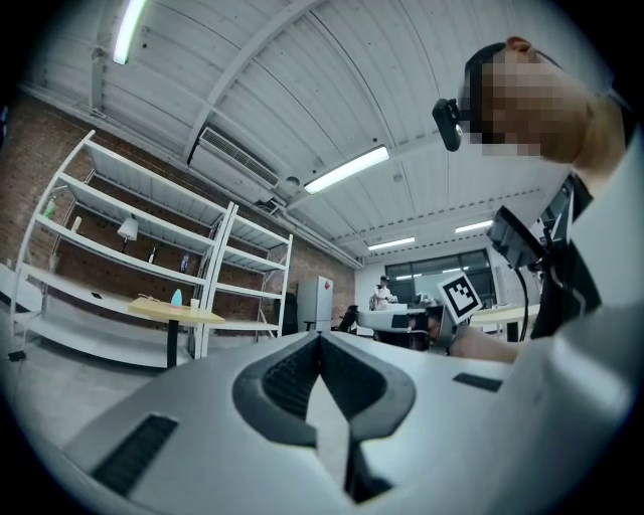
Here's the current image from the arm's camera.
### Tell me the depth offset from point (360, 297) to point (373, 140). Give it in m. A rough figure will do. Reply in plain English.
Estimated -3.6 m.

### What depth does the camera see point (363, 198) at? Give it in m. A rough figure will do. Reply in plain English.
Point (363, 198) sits about 2.7 m away.

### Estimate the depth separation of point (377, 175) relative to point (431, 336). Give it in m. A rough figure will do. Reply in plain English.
About 2.0 m further away.

